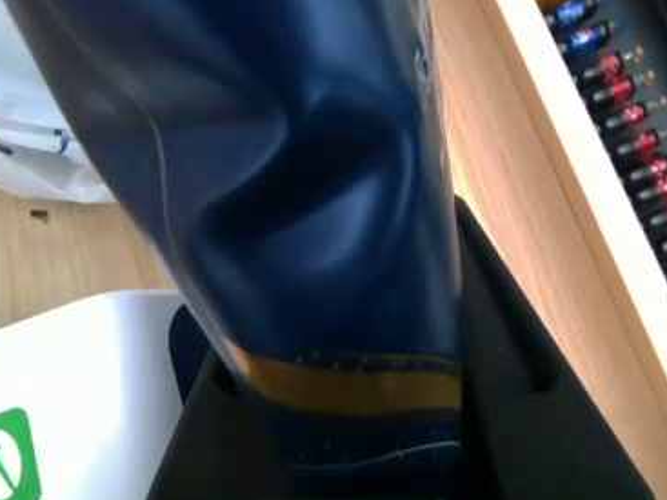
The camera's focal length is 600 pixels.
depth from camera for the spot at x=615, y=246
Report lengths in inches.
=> 12.1 in.
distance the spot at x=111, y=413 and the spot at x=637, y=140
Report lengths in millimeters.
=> 2051 mm.
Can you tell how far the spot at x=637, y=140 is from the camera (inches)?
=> 73.5 in.
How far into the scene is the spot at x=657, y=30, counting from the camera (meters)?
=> 1.883 m.
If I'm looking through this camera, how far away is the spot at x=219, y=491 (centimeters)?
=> 6.7 cm.
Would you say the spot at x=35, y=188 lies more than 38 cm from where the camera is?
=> No.
